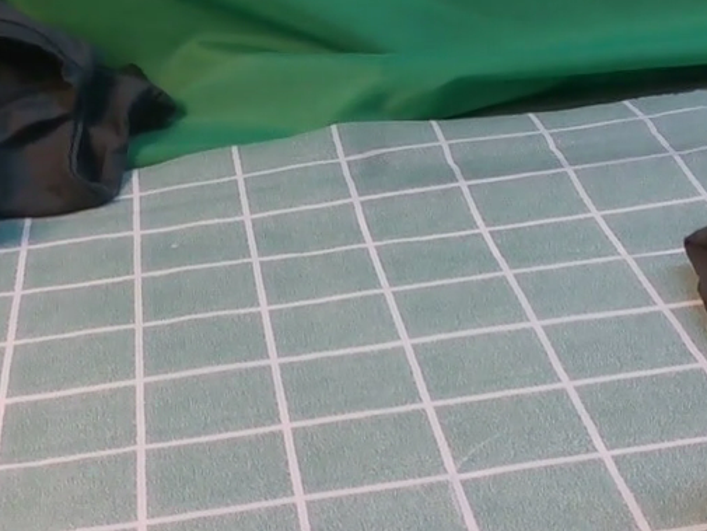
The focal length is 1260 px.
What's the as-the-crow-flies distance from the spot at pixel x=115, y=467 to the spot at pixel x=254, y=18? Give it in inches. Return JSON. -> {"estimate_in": 10.3}
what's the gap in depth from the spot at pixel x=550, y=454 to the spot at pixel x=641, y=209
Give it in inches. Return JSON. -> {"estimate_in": 5.6}
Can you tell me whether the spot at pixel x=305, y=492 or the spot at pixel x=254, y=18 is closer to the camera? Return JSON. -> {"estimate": "spot at pixel x=305, y=492"}
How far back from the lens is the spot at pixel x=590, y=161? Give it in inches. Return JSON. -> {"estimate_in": 22.5}
